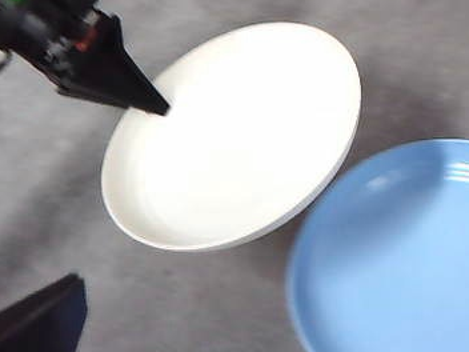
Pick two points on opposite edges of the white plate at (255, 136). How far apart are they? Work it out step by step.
Actual size: about 19.6 cm
Opposite edges: (135, 238), (334, 39)
Apparent size = sqrt((334 - 135)^2 + (238 - 39)^2) = 281 px
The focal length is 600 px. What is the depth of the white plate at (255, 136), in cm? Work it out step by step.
Distance from the camera = focal length * actual size / apparent size = 600 * 19.6 / 281 = 41.9 cm
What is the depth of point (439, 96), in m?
0.515
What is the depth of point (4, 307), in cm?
53.6
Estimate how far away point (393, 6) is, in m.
0.608
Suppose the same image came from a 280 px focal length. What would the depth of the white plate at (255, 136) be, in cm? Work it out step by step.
Distance from the camera = focal length * actual size / apparent size = 280 * 19.6 / 281 = 19.5 cm
